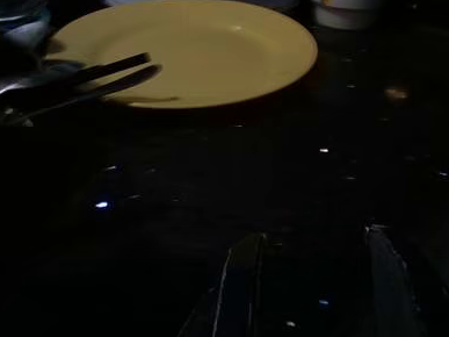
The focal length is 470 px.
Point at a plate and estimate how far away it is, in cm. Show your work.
Pixel: (224, 51)
Edge pixels: (72, 60), (315, 45)
Span in the image = √((315 - 72)² + (60 - 45)²) = 243 px
Physical span ≈ 19.7 cm
Distance from the camera = focal length · physical span / span in the image = 470 · 19.7 / 243 = 38.1 cm
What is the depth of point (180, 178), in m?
0.26
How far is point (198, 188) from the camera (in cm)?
25.6
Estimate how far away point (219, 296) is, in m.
0.08
